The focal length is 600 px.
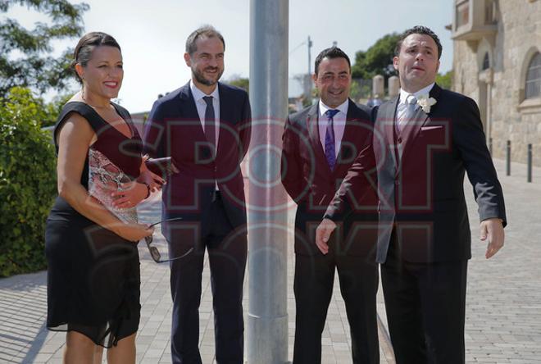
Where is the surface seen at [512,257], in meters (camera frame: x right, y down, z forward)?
(3.10, 0.96, 7.69)

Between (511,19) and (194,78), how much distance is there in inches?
858

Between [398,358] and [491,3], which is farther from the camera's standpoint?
[491,3]

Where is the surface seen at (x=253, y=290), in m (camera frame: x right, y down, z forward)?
(-0.11, 0.70, 3.88)

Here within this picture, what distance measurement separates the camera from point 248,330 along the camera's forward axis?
13.0ft

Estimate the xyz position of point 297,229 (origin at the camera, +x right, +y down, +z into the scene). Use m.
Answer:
(0.16, 0.29, 3.58)

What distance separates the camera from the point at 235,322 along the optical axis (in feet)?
12.0

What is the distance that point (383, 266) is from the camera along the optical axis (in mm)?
3254

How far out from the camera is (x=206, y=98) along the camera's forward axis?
3.65 metres

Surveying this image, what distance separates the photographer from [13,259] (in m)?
6.44

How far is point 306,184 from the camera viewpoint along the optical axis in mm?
3545

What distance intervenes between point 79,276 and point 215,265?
1.02 metres

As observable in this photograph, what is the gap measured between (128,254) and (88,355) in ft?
1.68

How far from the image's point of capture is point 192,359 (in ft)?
11.9

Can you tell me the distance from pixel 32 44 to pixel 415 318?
14.4 m

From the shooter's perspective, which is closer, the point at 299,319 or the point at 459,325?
the point at 459,325

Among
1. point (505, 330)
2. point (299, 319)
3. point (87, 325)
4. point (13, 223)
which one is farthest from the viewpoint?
point (13, 223)

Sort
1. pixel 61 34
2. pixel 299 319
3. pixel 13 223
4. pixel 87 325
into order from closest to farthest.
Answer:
1. pixel 87 325
2. pixel 299 319
3. pixel 13 223
4. pixel 61 34

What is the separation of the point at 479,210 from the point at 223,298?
5.35 feet

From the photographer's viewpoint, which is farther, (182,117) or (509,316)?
(509,316)

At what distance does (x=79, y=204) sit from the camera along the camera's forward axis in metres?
2.69

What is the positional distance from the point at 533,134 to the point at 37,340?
769 inches

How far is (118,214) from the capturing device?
2.84 meters
